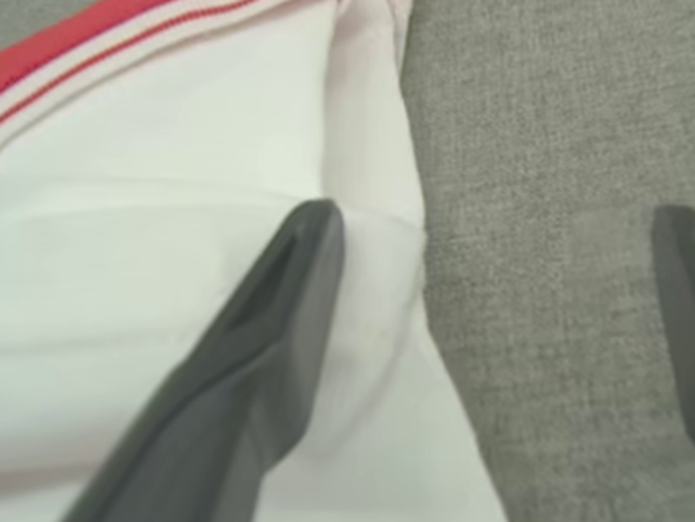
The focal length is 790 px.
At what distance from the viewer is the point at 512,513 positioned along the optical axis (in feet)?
0.344

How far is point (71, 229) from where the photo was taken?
13.3 centimetres

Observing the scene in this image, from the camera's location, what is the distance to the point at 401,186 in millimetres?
136

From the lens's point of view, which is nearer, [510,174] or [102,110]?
[510,174]

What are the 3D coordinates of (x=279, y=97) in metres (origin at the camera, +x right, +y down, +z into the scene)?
(-0.012, -0.029, 0.140)

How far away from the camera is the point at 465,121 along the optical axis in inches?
5.59

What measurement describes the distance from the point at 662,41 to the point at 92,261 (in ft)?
0.340

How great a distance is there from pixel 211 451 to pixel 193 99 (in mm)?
87

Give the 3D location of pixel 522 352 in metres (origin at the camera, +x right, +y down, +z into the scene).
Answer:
(0.025, 0.013, 0.115)

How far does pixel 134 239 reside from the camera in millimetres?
129

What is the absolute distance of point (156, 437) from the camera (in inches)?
3.02

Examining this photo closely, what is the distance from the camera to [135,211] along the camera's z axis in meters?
0.131

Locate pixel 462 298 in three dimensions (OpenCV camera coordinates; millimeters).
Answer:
(18, 6, 123)

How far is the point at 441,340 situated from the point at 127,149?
0.068 m

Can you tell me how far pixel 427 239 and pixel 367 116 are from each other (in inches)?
1.07

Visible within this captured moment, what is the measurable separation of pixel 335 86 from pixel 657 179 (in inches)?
2.39

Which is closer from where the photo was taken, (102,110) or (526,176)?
(526,176)

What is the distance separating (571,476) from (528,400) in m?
0.012

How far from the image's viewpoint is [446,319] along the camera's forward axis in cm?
12.2

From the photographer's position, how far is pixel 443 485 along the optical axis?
10.7 cm
